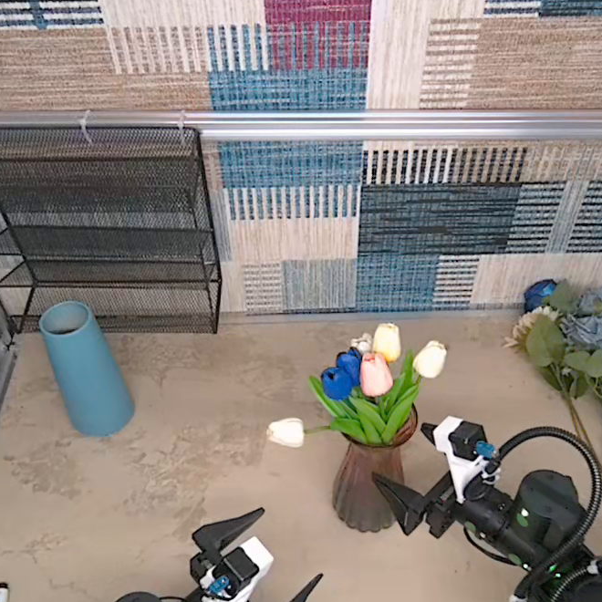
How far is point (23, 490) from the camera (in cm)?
102.0
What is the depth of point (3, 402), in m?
1.128
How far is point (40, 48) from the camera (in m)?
0.891
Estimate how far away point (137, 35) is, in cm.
88.4
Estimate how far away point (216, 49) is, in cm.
90.4
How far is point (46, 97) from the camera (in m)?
0.945
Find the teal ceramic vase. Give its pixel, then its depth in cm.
(98, 400), 105.0 cm
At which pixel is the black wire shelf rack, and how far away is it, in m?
(117, 224), 1.121 m
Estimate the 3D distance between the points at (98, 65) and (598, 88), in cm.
68.5
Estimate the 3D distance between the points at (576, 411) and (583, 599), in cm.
50.0
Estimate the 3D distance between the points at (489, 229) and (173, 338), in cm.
57.4
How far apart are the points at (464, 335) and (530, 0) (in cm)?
53.0
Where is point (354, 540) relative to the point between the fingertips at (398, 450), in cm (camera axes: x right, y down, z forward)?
-4.7, 13.6, 11.1
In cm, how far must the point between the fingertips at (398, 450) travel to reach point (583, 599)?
27.3
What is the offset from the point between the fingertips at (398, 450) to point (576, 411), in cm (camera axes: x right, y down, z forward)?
31.7, -3.7, 25.5
